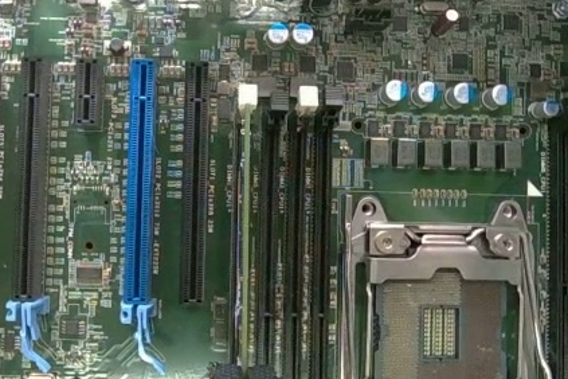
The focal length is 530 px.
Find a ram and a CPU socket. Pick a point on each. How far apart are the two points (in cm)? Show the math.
Ram: at (245, 234), depth ≈ 19.7 cm
CPU socket: at (441, 320), depth ≈ 20.2 cm
Offset across the image ≈ 8.3 cm
Depth offset = 20.2 - 19.7 = 0.5 cm
Distance = √(offset across the image² + depth offset²) = √(8.3² + 0.5²) = 8.3 cm
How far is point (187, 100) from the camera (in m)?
0.20
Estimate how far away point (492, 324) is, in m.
0.20
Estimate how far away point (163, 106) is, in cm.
20.5
